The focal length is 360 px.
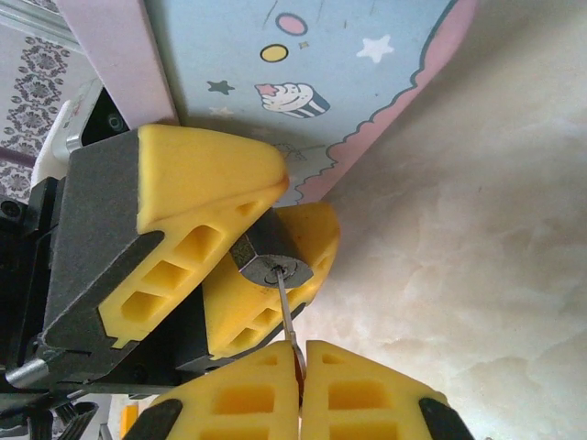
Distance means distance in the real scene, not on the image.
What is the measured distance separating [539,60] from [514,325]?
8.9cm

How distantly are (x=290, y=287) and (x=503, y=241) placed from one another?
0.243ft

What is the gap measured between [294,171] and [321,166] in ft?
0.03

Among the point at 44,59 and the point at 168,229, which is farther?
the point at 44,59

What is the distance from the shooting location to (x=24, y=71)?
65.6 cm

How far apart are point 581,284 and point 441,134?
75mm

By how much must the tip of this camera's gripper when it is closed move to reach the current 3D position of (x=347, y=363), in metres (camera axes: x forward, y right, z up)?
(-0.017, 0.011, 0.006)

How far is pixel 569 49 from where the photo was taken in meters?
0.11

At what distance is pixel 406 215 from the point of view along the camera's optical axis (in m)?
0.16

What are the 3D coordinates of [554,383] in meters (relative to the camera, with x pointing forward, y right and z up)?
(0.103, 0.075, -0.046)

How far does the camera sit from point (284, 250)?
0.362 ft

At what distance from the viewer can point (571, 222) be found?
0.11 m

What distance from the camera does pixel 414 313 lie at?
0.15 metres

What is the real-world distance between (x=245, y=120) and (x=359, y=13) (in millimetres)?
40

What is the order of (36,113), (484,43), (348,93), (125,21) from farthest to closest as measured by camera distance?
(36,113), (484,43), (348,93), (125,21)

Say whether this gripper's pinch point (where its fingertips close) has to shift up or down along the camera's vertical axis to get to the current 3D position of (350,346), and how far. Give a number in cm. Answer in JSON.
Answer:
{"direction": "down", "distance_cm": 2.3}

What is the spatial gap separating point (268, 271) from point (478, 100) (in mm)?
104

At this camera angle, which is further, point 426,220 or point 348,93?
point 426,220

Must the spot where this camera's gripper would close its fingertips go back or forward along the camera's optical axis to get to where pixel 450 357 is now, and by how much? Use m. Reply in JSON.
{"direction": "forward", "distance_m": 0.037}

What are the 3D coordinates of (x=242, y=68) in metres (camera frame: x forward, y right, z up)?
(0.081, -0.012, 0.035)

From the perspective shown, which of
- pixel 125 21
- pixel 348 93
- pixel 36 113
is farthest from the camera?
pixel 36 113

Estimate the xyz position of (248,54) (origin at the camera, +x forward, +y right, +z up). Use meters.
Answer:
(0.078, -0.010, 0.037)

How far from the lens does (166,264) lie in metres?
0.09

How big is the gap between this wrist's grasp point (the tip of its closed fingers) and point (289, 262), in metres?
0.03

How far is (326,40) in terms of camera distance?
75 millimetres

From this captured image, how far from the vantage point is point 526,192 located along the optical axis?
0.12m

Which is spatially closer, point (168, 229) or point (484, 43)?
point (168, 229)
